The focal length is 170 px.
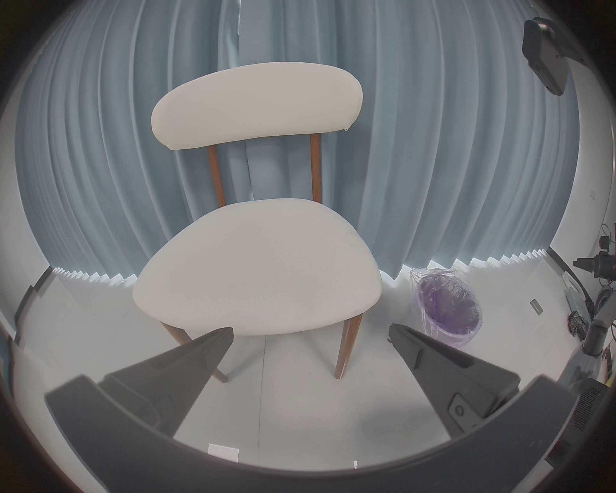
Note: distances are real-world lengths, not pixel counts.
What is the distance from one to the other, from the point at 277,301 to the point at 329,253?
10.3 cm

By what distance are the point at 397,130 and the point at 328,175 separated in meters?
0.292

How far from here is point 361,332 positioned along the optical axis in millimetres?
573

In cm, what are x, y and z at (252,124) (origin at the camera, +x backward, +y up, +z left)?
(-31.4, 27.9, 12.7)

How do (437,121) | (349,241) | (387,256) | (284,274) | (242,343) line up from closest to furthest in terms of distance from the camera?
(284,274), (349,241), (437,121), (242,343), (387,256)

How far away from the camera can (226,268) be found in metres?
0.212

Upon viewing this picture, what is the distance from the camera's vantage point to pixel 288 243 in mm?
257

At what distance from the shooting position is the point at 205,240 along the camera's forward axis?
0.868 ft

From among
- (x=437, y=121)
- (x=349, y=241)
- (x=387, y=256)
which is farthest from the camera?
(x=387, y=256)

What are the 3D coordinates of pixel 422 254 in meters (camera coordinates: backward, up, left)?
(-0.683, -0.033, -0.536)

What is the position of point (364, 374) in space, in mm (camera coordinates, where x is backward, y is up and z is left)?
(-436, -405, -180)

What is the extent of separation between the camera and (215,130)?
302 mm

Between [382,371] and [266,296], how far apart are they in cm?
52.6

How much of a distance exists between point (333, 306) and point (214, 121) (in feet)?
1.403

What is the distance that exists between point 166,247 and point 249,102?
1.095ft

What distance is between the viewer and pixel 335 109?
28.0 cm

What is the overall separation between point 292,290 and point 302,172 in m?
0.445

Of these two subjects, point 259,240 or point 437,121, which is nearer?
point 259,240

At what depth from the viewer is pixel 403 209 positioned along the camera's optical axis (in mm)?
549

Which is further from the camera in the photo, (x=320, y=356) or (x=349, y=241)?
(x=320, y=356)

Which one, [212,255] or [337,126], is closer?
[212,255]

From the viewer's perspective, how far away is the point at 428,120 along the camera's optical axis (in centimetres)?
35.9

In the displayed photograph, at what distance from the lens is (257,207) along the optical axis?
14.77 inches
